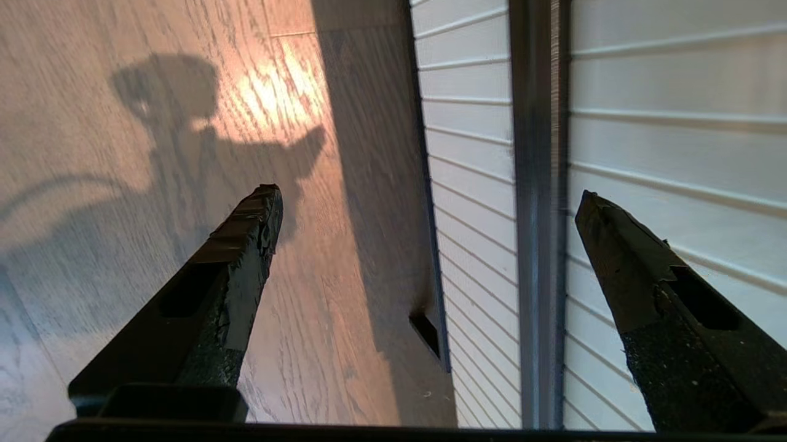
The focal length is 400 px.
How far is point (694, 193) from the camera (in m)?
0.121
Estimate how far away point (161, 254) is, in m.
0.394
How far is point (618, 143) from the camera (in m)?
0.142
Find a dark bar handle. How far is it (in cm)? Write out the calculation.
Location: (534, 215)
Edge pixels: (516, 214), (568, 214)
Span in the image = 568 - 516 = 52 px
True span ~ 2.5 cm
Depth = focal length * true span / span in the image = 400 * 2.5 / 52 = 19.2 cm
